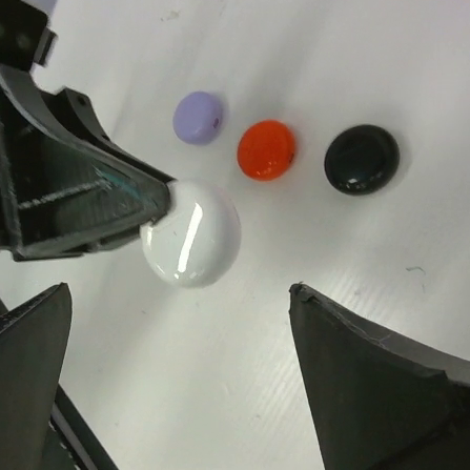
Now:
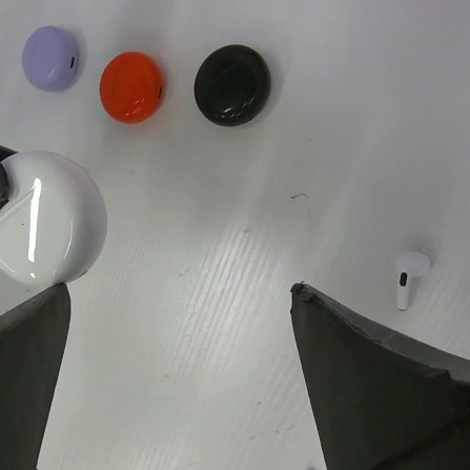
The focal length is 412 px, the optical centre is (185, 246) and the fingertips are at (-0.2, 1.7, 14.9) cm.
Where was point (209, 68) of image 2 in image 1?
[340, 143]
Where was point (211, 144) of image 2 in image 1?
[334, 209]
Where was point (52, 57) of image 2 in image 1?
[199, 117]
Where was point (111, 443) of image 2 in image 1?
[196, 469]
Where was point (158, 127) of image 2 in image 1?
[285, 187]
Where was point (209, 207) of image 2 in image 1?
[324, 265]
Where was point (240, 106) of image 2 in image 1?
[366, 179]
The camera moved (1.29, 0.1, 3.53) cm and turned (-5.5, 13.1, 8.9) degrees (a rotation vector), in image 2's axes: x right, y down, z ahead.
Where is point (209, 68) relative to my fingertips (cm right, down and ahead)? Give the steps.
Match in image 1: (340, 143)
Lens distortion: small
Without the rotation = (340, 143) rotated by (5.5, -13.1, -8.9) degrees = (223, 91)
Disparity in y = 91 - 68 = 23 px
Pixels from centre = 91 - 246 = -155 px
Depth = (focal length * move down - pixels from centre * move ahead) / disparity = (412 * 0.1 - (-155) * 3.53) / 23 = (41.2 - (-547.15)) / 23 = 588.35 / 23 = 25.6 cm
Right of the camera = (x - centre x) * depth / focal length = (209 - 185) * 25.6 / 412 = 1.5 cm
Down from the camera = (y - centre y) * depth / focal length = (68 - 246) * 25.6 / 412 = -11.1 cm
Offset = (right, down, depth) - fingertips = (1.5, -11.1, 25.6) - (-0.2, 1.7, 14.9) = (1.7, -12.8, 10.7) cm
Between the fingers? no
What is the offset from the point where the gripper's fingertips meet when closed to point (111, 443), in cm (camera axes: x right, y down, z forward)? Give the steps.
Match in image 1: (196, 469)
Lens distortion: small
Without the rotation = (196, 469) rotated by (5.5, -13.1, -8.9) degrees = (133, 425)
Disparity in x = 133 - 111 = 22 px
Pixels from centre = 133 - 185 = -52 px
Depth = (focal length * move right - pixels from centre * move ahead) / disparity = (412 * 1.29 - (-52) * 3.53) / 22 = (531.48 - (-183.56)) / 22 = 715.04 / 22 = 32.5 cm
Right of the camera ~ -5.8 cm
Down from the camera ~ 15.7 cm
Offset = (right, down, depth) - fingertips = (-5.8, 15.7, 32.5) - (-0.2, 1.7, 14.9) = (-5.6, 14.0, 17.6) cm
Between the fingers? no
